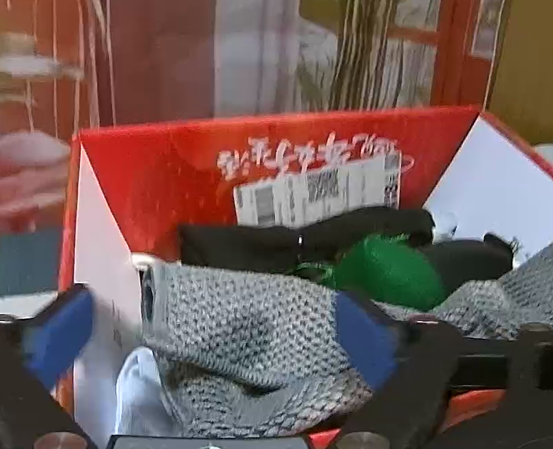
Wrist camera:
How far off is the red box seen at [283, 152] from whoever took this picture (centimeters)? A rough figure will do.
Roughly 34 cm
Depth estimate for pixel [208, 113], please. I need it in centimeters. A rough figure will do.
Roughly 53 cm
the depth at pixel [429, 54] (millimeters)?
Roughly 581 mm
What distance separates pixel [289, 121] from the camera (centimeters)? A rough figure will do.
Roughly 33 cm
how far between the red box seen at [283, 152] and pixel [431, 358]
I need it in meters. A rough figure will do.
Roughly 0.26 m
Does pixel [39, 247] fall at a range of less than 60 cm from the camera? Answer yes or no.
Yes
